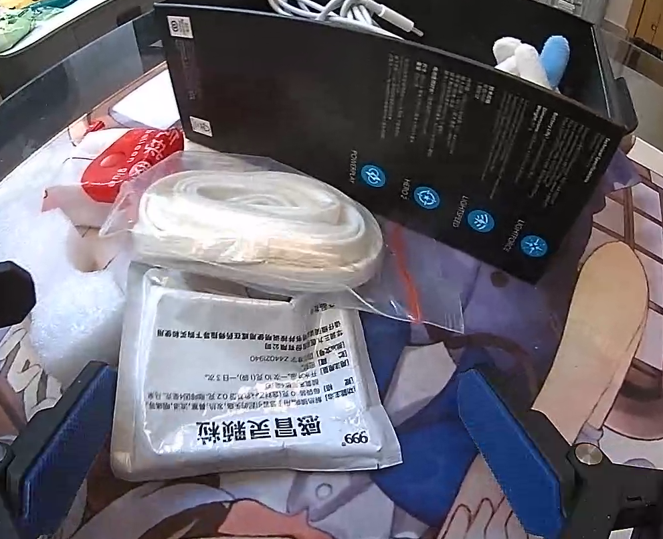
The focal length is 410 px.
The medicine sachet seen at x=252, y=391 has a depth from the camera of 11.2 centimeters.
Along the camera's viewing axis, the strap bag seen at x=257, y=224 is 11.7 centimeters out.
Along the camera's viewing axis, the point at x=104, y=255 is 13.0 centimeters out.
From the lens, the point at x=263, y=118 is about 15.5 centimeters away.
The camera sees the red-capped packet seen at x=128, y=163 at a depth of 14.8 centimeters.
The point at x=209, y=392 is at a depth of 10.8 centimeters.
